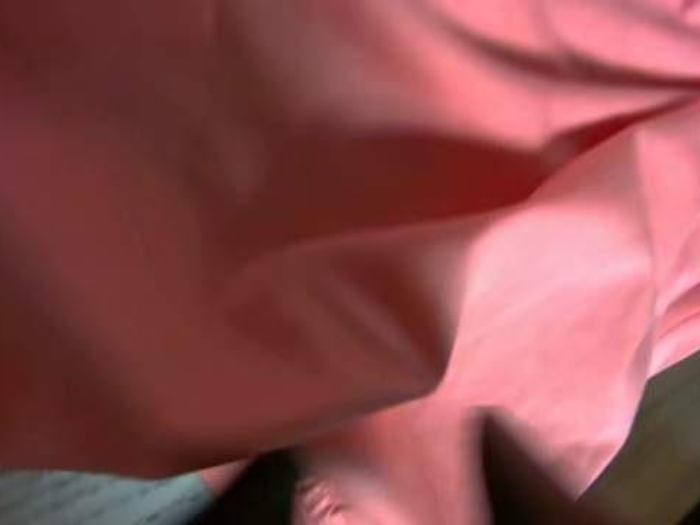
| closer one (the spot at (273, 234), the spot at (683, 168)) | The spot at (273, 234) |
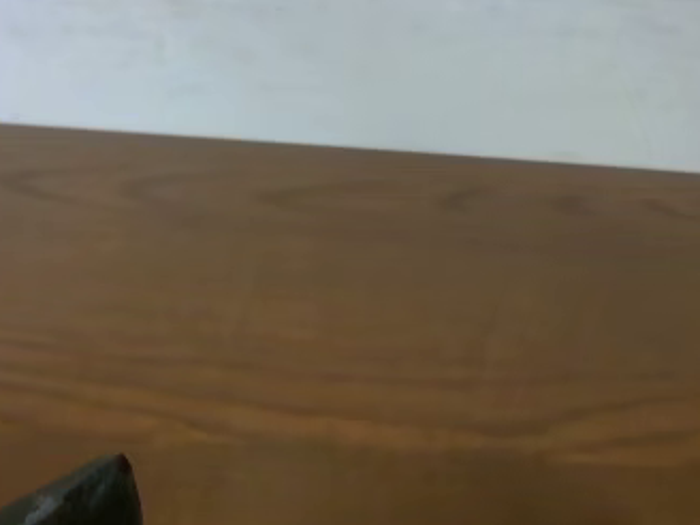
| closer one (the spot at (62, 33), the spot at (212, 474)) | The spot at (212, 474) |
